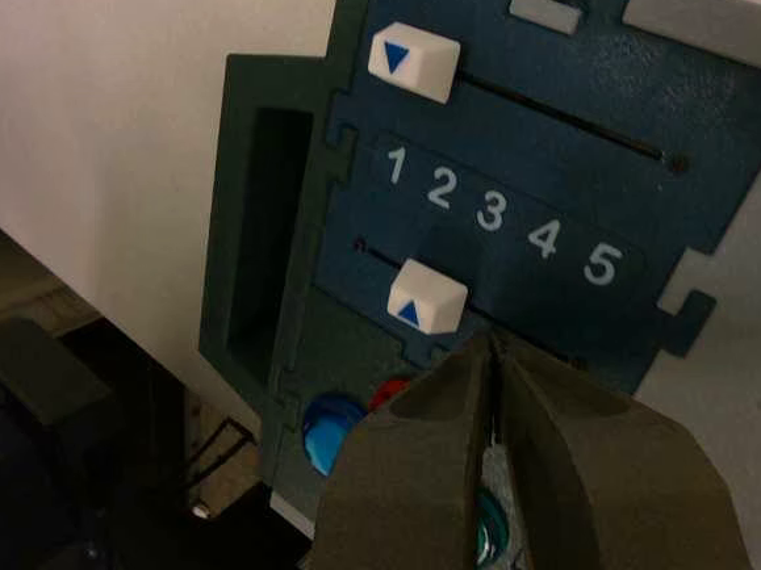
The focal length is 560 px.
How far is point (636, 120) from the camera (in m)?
0.118
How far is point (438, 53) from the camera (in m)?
0.124
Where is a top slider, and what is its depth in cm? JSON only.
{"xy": [413, 67], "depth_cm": 12.3}
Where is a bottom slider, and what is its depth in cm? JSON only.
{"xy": [426, 298], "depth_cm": 14.0}
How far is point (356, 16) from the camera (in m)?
0.143
